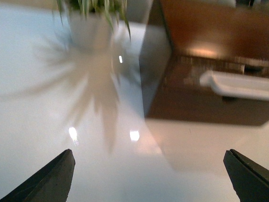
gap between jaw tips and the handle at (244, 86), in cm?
35.5cm

